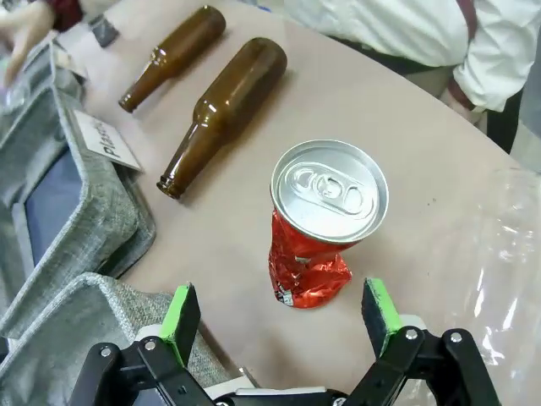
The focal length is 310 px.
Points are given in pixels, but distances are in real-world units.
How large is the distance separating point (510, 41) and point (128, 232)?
504mm

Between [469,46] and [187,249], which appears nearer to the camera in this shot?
[187,249]

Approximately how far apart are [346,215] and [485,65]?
0.390 m

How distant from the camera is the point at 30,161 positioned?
38.5cm

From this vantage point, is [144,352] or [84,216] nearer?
[144,352]

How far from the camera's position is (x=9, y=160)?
0.354 meters

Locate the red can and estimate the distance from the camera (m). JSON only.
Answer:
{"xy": [325, 222], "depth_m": 0.124}

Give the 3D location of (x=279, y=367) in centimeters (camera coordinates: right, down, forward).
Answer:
(0.6, 11.9, 21.0)

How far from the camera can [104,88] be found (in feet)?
1.494

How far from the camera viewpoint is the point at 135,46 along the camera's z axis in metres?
0.491

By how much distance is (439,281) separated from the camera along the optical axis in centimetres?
20.2

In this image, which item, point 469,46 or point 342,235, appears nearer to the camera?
point 342,235

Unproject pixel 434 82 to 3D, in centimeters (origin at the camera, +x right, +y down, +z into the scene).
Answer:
(25.5, -19.7, 40.3)

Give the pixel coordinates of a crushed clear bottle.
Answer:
(499, 245)

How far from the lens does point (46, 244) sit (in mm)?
333

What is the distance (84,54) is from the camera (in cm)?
57.2

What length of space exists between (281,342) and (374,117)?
0.716ft

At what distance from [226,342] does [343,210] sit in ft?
0.530

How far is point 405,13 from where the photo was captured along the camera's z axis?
31.7 cm
